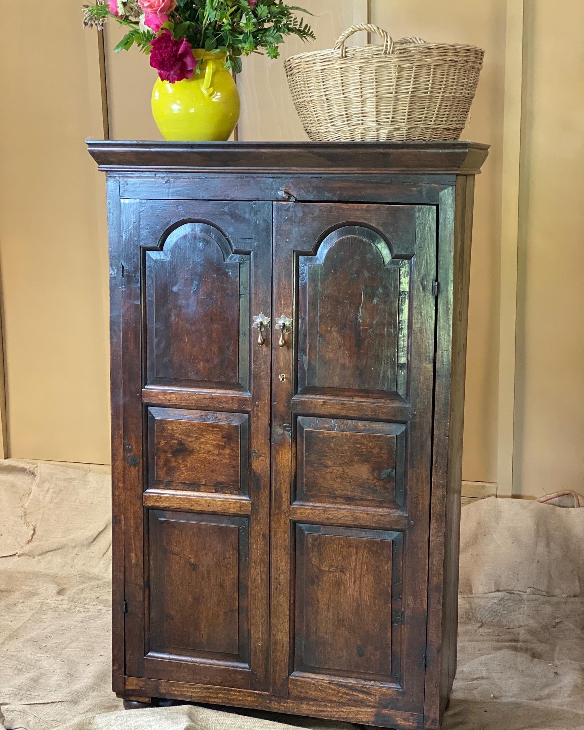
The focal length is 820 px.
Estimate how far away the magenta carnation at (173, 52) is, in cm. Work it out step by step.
Edges: (167, 28), (167, 81)
True span ≈ 13.3 cm
Span in the image = 81 − 28 = 53 px
Depth = focal length × true span ÷ span in the image = 820 × 13.3 ÷ 53 = 205.8 cm
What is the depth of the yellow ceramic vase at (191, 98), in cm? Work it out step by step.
Edges: (195, 49), (195, 141)
True span ≈ 24.3 cm
Span in the image = 141 − 49 = 92 px
Depth = focal length × true span ÷ span in the image = 820 × 24.3 ÷ 92 = 216.6 cm
